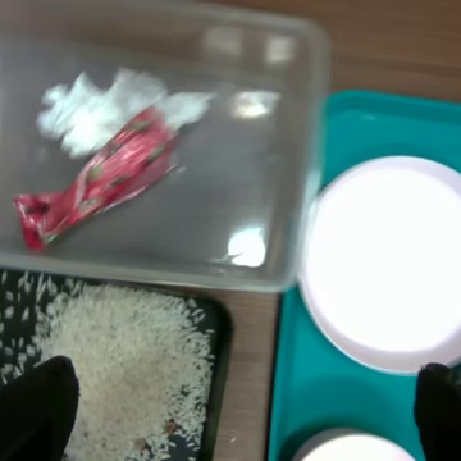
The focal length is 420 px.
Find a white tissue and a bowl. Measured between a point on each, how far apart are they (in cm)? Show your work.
White tissue: pixel (88, 113), depth ≈ 31.6 cm
Bowl: pixel (405, 277), depth ≈ 37.6 cm
Gap in the image plane ≈ 29.4 cm
Depth gap = 37.6 - 31.6 = 6.0 cm
Straight-line distance = √(gap in the image plane² + depth gap²) = √(29.4² + 6.0²) = 30.0 cm
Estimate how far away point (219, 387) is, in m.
0.360
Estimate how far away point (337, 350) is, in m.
0.370
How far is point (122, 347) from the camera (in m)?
0.354
